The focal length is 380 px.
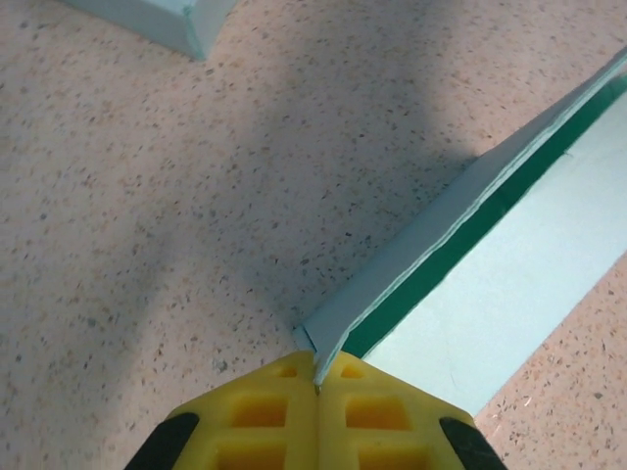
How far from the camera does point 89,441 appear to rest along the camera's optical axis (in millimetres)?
195

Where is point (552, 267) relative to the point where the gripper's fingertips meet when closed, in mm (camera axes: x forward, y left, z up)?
(26, -74, 24)

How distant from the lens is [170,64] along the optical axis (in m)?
0.220

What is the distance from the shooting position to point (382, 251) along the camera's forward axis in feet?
0.715

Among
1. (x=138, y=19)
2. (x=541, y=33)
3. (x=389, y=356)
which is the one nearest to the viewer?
(x=389, y=356)

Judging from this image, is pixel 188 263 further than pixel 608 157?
Yes

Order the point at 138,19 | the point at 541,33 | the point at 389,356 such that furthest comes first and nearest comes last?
1. the point at 541,33
2. the point at 138,19
3. the point at 389,356

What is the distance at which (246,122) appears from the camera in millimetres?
221

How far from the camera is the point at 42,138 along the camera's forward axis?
0.682 feet

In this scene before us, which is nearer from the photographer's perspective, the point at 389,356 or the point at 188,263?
the point at 389,356

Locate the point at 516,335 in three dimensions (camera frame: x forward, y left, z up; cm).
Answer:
(11.7, -6.3, -3.1)

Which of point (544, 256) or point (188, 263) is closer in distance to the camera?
point (544, 256)

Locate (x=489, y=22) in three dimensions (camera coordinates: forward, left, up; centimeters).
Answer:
(24.4, -11.4, 13.7)

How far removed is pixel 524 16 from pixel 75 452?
0.368m

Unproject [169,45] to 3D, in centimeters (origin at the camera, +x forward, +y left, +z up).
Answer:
(21.6, 8.2, 10.8)

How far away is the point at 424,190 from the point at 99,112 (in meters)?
0.192

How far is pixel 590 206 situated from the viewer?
12.2 cm

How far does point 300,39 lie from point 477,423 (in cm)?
24.8

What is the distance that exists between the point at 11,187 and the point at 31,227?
2.5 cm

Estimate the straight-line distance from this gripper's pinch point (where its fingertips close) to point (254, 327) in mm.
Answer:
122

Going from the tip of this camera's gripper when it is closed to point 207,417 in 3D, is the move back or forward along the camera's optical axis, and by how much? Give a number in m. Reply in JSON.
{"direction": "back", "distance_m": 0.031}

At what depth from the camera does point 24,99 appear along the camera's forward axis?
0.209 m

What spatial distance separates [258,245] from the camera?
0.214 metres

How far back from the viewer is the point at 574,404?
0.730 feet

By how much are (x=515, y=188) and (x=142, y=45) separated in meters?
0.214

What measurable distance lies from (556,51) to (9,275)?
0.353 m

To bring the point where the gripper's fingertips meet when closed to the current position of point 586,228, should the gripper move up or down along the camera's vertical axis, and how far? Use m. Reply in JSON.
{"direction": "up", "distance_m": 0.036}
